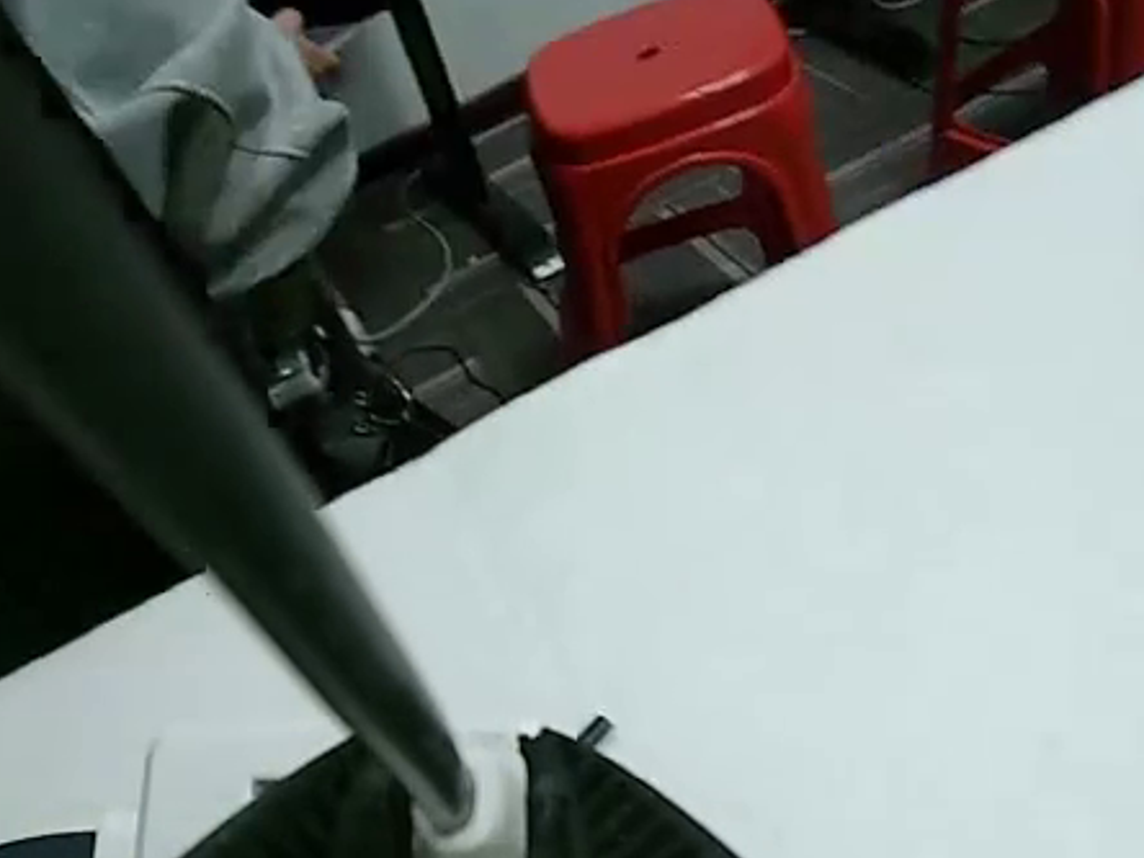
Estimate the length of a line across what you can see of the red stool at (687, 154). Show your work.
True span ≈ 24.3 cm
Opposite edges: (552, 201), (810, 112)
Span in the image = √((810 − 552)² + (201 − 112)²) = 273 px
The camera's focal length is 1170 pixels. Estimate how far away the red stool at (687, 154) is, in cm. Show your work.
Depth = focal length × true span ÷ span in the image = 1170 × 24.3 ÷ 273 = 104.1 cm
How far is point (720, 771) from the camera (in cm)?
28.9
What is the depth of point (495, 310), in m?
1.557
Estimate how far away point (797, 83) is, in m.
1.028
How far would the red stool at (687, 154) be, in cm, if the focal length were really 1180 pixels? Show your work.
Depth = focal length × true span ÷ span in the image = 1180 × 24.3 ÷ 273 = 105.0 cm
